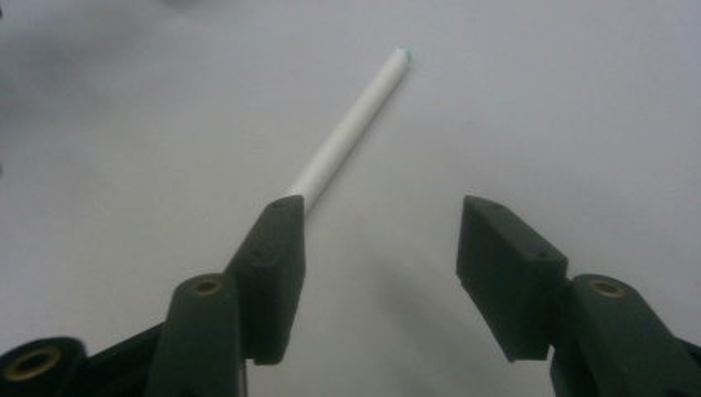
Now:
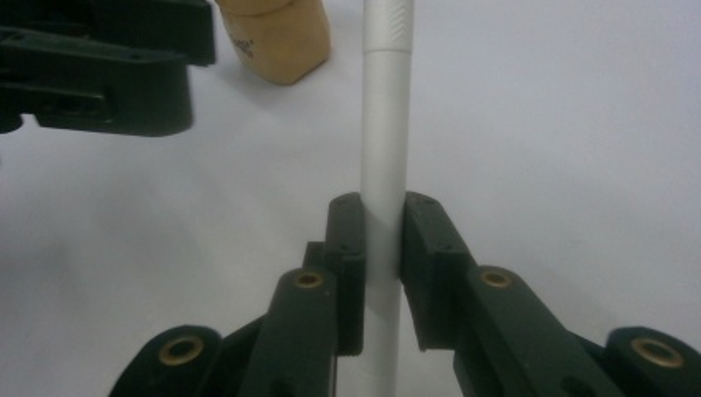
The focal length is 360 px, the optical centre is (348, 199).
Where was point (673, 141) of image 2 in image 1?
[563, 41]
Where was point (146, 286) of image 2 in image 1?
[37, 179]
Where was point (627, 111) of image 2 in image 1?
[528, 17]
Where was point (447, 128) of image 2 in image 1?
[363, 30]
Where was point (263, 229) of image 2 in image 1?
[171, 121]
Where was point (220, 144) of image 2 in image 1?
[127, 45]
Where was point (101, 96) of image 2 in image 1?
moved
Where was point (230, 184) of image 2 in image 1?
[137, 82]
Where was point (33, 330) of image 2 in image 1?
out of view
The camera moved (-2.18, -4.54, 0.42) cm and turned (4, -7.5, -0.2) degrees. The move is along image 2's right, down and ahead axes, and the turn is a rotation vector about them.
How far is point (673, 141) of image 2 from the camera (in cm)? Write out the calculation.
Same point in image 1: (563, 41)
Lens distortion: small
With the camera's turn undone = (563, 41) rotated by (-4, 7.5, 0.2) degrees = (626, 58)
Disparity in y = 58 - 141 = -83 px
Pixels from centre = 58 - 199 = -141 px
Depth = (focal length * move down - pixels from centre * move ahead) / disparity = (360 * (-4.54) - (-141) * 0.42) / (-83) = (-1634.4 - (-59.22)) / (-83) = -1575.18 / (-83) = 19.0 cm
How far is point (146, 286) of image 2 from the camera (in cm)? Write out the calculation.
Same point in image 1: (37, 179)
Lens distortion: small
With the camera's turn undone = (37, 179) rotated by (-4, 7.5, 0.2) degrees = (112, 204)
Disparity in y = 204 - 286 = -82 px
Pixels from centre = 204 - 199 = 5 px
Depth = (focal length * move down - pixels from centre * move ahead) / disparity = (360 * (-4.54) - 5 * 0.42) / (-82) = (-1634.4 - 2.1) / (-82) = -1636.5 / (-82) = 20.0 cm
